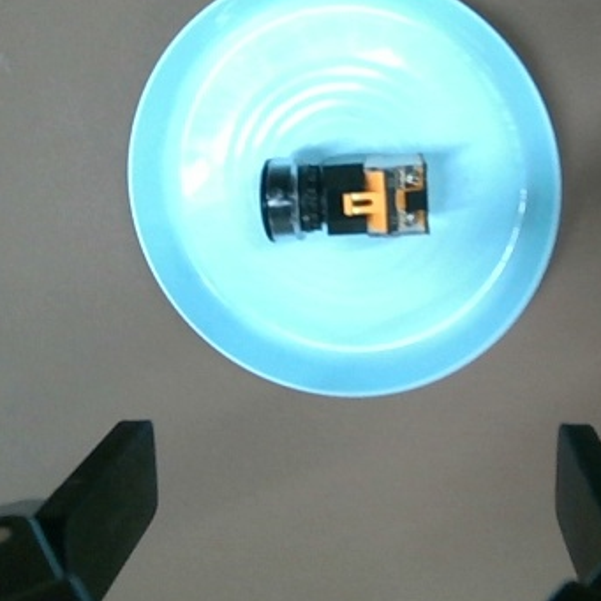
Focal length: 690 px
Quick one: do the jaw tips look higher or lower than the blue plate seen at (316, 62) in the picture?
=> lower
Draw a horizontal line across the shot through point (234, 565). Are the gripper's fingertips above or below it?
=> above
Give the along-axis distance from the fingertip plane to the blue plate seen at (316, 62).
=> about 13.4 centimetres
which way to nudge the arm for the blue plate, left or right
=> left
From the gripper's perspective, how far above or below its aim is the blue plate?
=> 11.0 centimetres up
